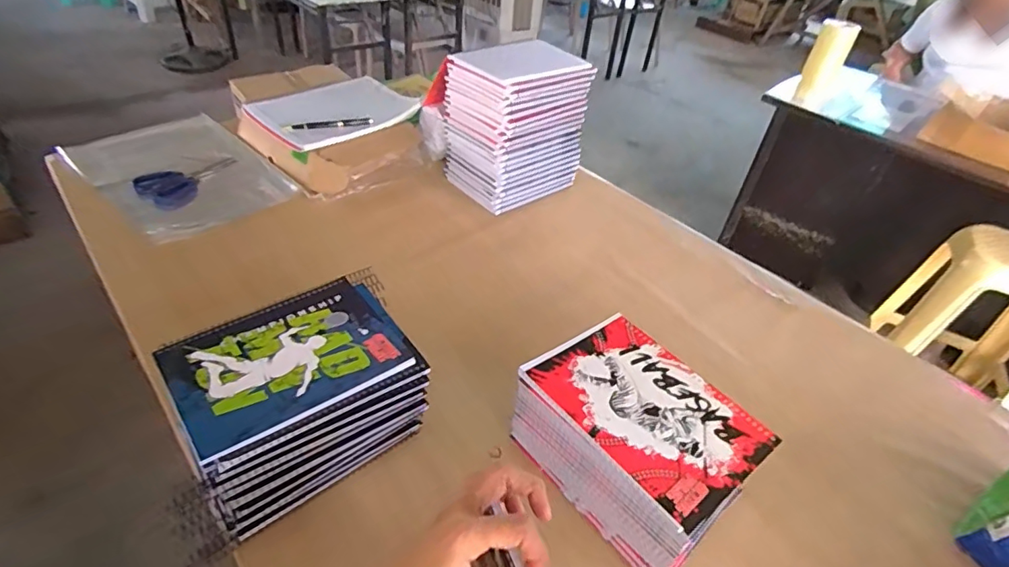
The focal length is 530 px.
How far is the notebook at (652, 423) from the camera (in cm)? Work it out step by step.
Opposite edges: (576, 341), (731, 494)
Actual size ~ 21.7 cm
Size in the image = sqrt((731 - 576)**2 + (494 - 341)**2) = 218 px
Distance from the camera = focal length * actual size / size in the image = 530 * 21.7 / 218 = 52.8 cm
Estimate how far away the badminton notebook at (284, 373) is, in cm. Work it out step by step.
Opposite edges: (175, 410), (386, 312)
Actual size ~ 23.5 cm
Size in the image = sqrt((386 - 175)**2 + (410 - 312)**2) = 233 px
Distance from the camera = focal length * actual size / size in the image = 530 * 23.5 / 233 = 53.5 cm
